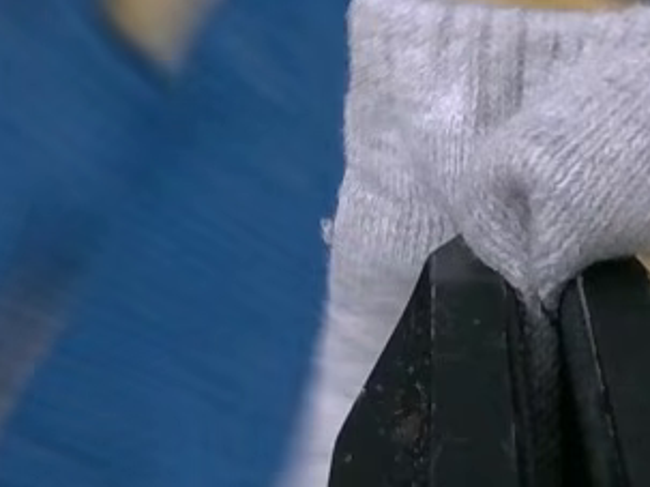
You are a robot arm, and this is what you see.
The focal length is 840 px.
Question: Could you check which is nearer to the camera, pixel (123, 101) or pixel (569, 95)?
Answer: Pixel (569, 95).

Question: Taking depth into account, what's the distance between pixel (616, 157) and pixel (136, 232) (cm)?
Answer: ~16.4 cm.

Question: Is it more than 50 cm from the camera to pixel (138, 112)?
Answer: Nope.

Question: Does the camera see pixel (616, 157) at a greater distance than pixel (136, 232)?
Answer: Nope.

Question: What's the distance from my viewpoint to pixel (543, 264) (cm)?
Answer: ~7.3 cm.

